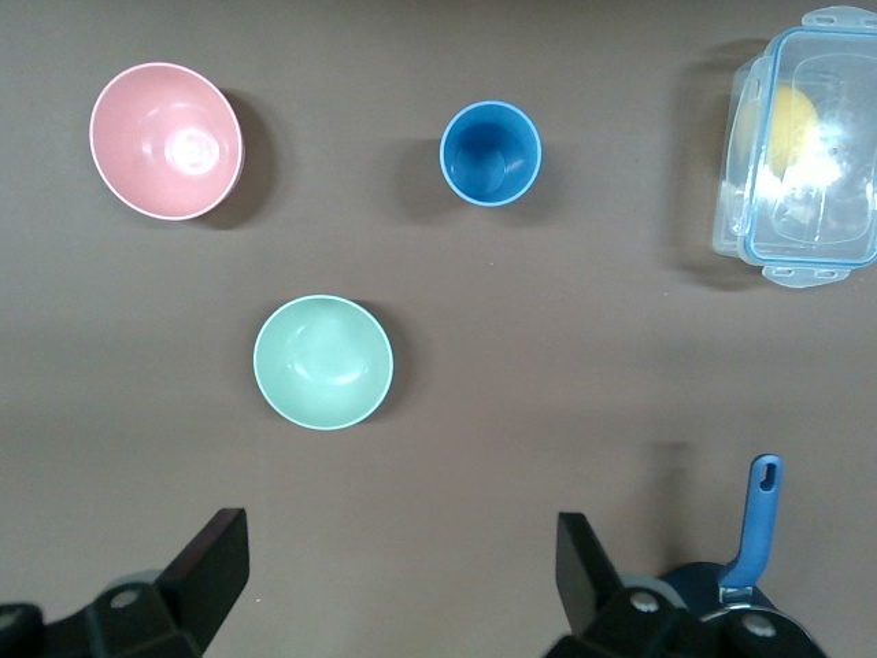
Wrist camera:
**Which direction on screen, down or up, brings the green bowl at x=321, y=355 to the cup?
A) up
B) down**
A

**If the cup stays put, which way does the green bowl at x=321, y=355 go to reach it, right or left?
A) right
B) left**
A

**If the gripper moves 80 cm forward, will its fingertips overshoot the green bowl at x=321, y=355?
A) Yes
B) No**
A

